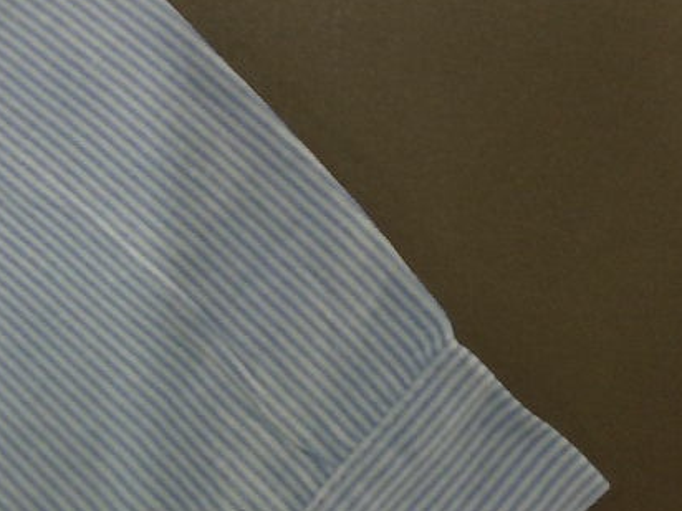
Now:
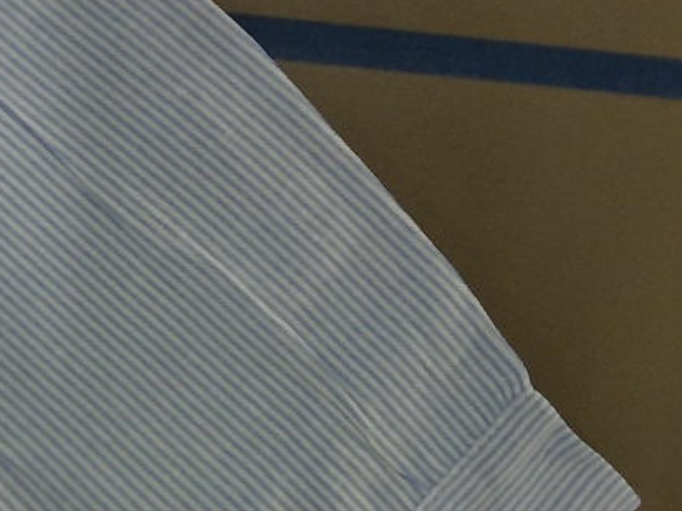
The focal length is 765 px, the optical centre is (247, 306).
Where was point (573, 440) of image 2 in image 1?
[514, 407]
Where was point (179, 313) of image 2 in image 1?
[45, 265]
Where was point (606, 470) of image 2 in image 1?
[561, 445]
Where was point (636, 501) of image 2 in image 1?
[602, 486]
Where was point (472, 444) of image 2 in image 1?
[386, 411]
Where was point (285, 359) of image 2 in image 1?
[164, 315]
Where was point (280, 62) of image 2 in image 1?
out of view
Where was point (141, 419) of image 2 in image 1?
[5, 385]
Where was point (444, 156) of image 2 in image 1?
[341, 73]
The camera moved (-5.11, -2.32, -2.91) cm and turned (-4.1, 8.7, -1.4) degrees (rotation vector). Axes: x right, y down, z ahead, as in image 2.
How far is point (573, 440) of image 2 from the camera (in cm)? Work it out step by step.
Same point in image 1: (514, 407)
Lens distortion: small
Without the rotation = (514, 407) rotated by (4.1, -8.7, 1.4) degrees = (386, 354)
Disparity in x = 386 - 573 = -187 px
Pixels from centre = 386 - 247 = 139 px
Depth = (focal length · move right - pixels from centre · move ahead) / disparity = (765 · (-5.11) - 139 · (-2.91)) / (-187) = (-3909.15 - (-404.49)) / (-187) = -3504.66 / (-187) = 18.7 cm
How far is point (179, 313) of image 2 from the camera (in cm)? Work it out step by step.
Same point in image 1: (45, 265)
Lens distortion: small
Without the rotation = (45, 265) rotated by (4.1, -8.7, 1.4) degrees = (-86, 199)
Disparity in x = -86 - 179 = -265 px
Pixels from centre = -86 - 247 = -333 px
Depth = (focal length · move right - pixels from centre · move ahead) / disparity = (765 · (-5.11) - (-333) · (-2.91)) / (-265) = (-3909.15 - 969.03) / (-265) = -4878.18 / (-265) = 18.4 cm
